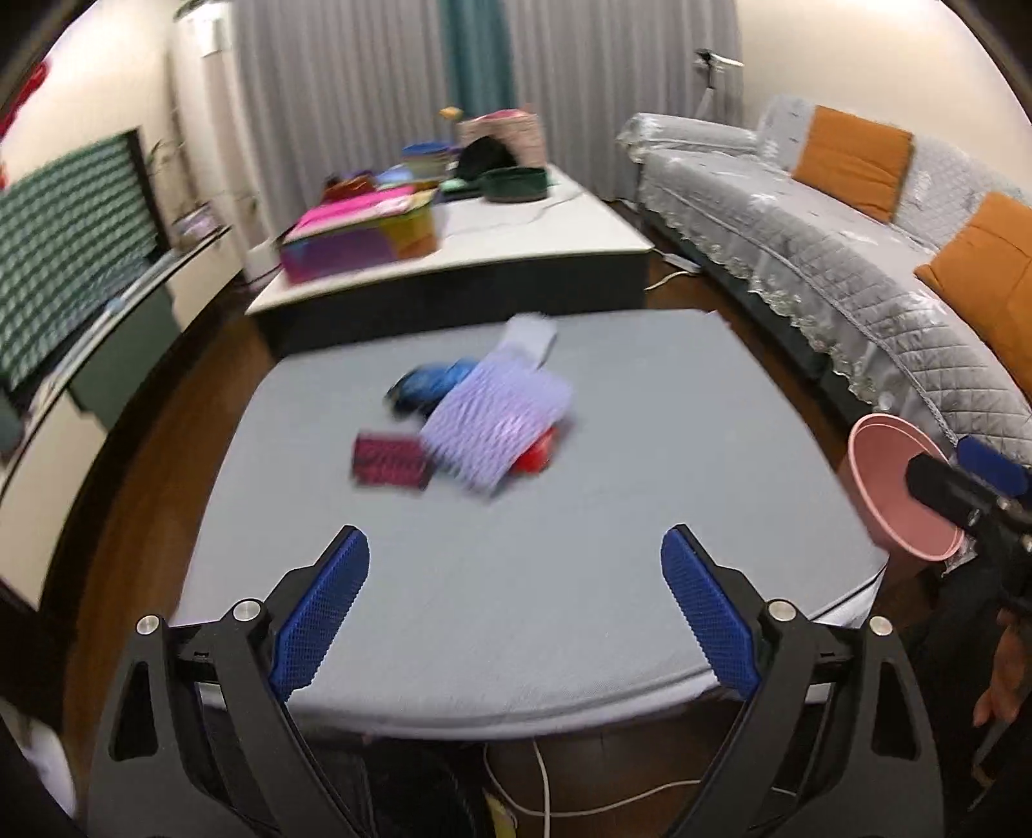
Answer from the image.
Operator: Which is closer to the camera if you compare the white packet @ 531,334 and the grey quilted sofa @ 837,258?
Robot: The white packet.
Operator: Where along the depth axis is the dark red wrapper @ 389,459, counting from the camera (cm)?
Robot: 36.0 cm.
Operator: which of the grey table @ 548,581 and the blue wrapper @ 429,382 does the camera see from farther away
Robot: The blue wrapper.
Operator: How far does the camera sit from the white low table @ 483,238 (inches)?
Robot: 21.5 in.
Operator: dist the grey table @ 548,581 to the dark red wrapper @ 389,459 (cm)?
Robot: 18.3 cm.
